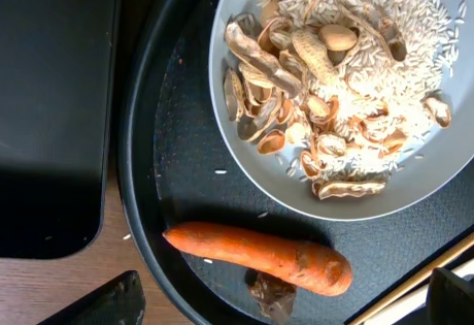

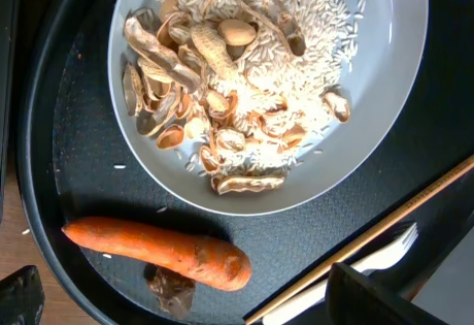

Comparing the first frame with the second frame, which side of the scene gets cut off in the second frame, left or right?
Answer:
left
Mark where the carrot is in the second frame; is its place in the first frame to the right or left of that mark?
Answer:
right
